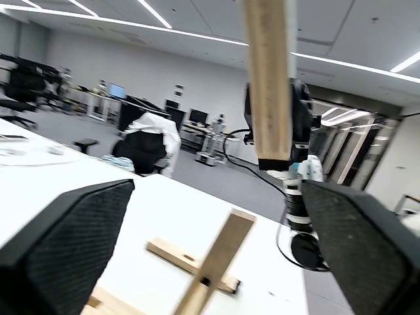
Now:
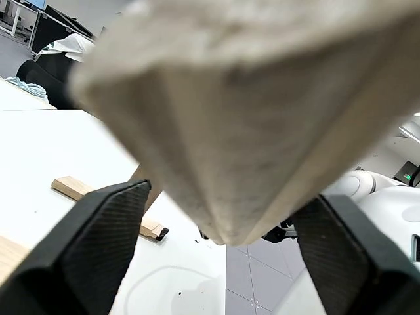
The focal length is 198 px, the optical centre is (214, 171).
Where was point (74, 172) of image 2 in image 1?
[159, 231]
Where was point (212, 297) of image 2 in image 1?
out of view
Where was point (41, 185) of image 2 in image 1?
[138, 246]
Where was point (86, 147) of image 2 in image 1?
[165, 207]
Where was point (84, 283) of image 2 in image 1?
on the gripper
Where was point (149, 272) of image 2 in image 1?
out of view
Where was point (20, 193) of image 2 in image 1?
[125, 255]
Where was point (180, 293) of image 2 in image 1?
out of view
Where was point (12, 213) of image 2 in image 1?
[121, 274]
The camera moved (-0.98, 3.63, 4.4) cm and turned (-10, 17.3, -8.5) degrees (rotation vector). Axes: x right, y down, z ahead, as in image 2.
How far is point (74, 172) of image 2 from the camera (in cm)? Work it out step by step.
Match in image 1: (159, 231)
Lens distortion: small
Corrected for the turn = (159, 231) rotated by (10, -17.3, 8.5) degrees = (83, 186)
Parallax in y = 186 - 172 = 14 px
Pixels from centre = 186 - 171 = 15 px
Depth = (focal length * move down - pixels from centre * move ahead) / parallax = (198 * 3.63 - 15 * 4.4) / 14 = (718.74 - 66) / 14 = 652.74 / 14 = 46.6 cm
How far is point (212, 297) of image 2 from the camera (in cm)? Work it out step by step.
Match in image 1: out of view, so can't triangulate
Estimated depth: about 36.3 cm
